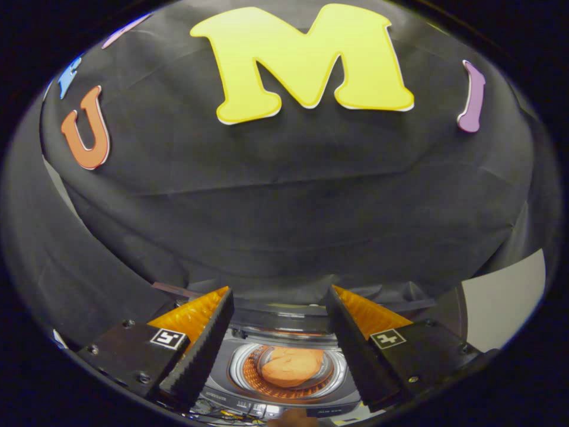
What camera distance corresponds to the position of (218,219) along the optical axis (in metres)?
0.573

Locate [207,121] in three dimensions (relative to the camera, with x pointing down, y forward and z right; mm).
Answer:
(-218, 328, -158)

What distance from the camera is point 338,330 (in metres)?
0.102

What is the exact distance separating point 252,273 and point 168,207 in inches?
21.08

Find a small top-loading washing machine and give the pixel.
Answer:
(230,385)

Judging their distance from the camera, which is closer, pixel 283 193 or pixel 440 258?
pixel 283 193

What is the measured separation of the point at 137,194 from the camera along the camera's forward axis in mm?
504

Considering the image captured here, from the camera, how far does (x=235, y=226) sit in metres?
0.593

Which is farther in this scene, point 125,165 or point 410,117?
point 125,165

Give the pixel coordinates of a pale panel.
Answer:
(503, 302)

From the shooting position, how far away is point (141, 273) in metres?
0.777

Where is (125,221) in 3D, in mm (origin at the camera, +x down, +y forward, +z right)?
(37, 615, -692)

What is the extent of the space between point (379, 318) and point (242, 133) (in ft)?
1.294

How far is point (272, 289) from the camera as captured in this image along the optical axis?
1009 millimetres

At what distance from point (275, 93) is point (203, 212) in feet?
1.415

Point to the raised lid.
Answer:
(284, 312)

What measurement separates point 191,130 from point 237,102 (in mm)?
133

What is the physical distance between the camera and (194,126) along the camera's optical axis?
0.334 meters

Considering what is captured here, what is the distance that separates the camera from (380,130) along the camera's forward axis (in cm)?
31.9

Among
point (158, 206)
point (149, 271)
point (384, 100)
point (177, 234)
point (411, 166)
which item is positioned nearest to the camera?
point (384, 100)
